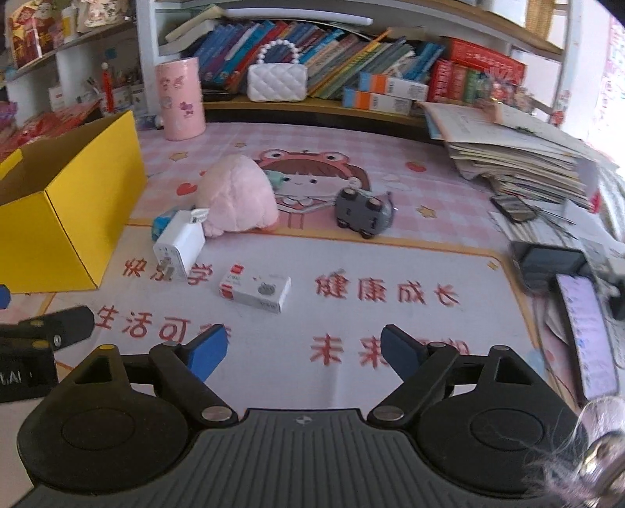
Compute the norm of the vector from the surface at [176, 69] to the surface at [211, 136]. Report lengths in mm. Answer: 158
Now find how far the surface at [331, 360] is from the surface at [245, 56]. Report lengths in mm. Answer: 660
Find the depth of the surface at [363, 307]. Report lengths in mm. Answer: 246
What is the depth value of the surface at [176, 69]? Report lengths in mm. Answer: 416
I want the one farther from the camera, the surface at [245, 56] or the surface at [450, 319]. Answer: surface at [245, 56]
